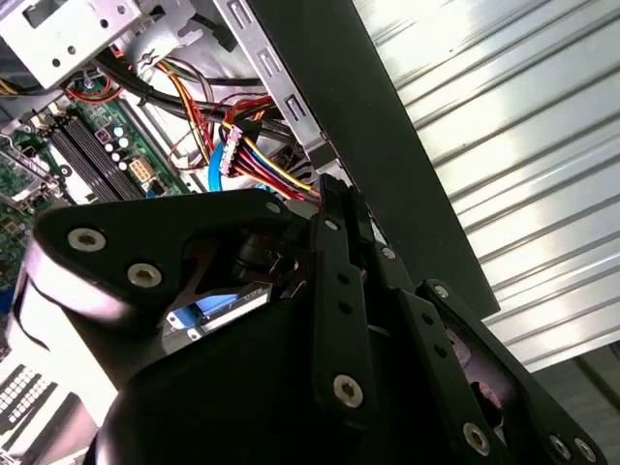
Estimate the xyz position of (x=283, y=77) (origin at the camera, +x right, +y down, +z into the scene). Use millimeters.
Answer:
(-11, -66, 166)

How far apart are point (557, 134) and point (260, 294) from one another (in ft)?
0.981

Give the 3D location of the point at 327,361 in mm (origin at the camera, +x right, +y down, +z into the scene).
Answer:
(3, 23, 68)

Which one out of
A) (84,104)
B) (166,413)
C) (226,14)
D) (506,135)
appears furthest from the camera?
(506,135)

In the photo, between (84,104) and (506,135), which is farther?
(506,135)

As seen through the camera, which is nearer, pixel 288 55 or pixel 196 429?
pixel 196 429

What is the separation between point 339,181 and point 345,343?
0.331 feet

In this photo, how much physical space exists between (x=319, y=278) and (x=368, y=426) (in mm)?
36

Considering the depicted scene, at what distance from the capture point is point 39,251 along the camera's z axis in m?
0.066

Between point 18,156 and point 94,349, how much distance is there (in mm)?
342

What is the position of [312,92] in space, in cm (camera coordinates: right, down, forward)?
(0.2, -5.9, 16.4)

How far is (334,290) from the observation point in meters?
0.088

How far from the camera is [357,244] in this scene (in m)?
0.134

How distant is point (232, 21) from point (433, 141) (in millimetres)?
234

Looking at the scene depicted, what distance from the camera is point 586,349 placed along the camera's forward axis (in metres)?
0.430

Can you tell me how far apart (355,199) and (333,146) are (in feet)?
0.104

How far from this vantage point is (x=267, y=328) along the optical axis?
79mm

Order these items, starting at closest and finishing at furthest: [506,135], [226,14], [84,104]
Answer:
[226,14], [84,104], [506,135]

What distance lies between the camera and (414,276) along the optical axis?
0.661ft

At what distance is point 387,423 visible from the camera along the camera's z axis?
7.0 centimetres

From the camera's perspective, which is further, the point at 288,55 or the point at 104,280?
the point at 288,55

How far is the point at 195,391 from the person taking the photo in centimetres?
6.1

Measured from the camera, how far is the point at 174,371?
6.2cm
